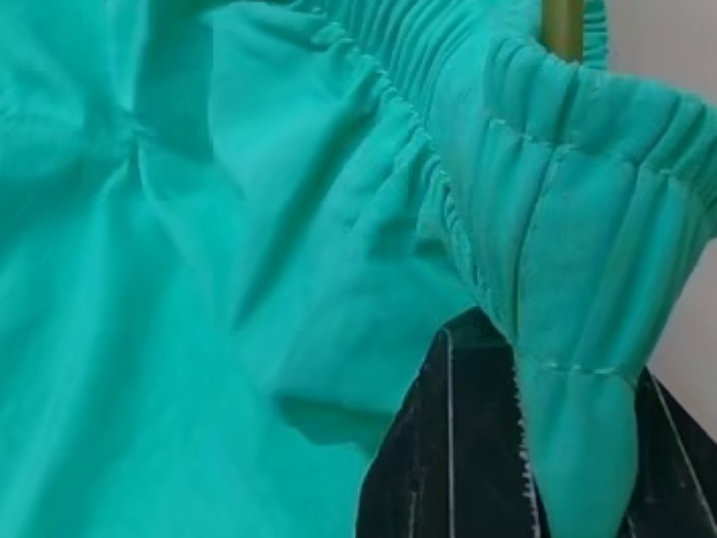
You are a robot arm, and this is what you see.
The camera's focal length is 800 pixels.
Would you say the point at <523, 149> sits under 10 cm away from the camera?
yes

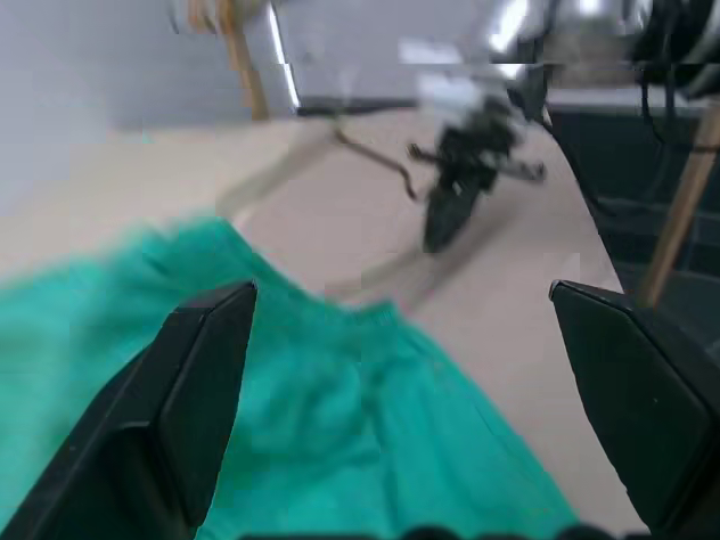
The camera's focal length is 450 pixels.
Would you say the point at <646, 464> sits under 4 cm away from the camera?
no

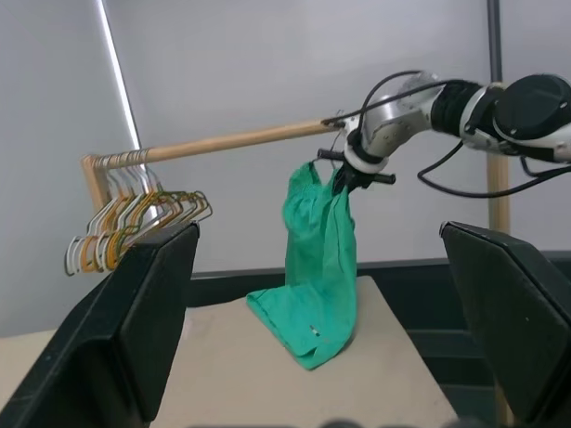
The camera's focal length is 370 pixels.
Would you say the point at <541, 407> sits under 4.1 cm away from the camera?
no

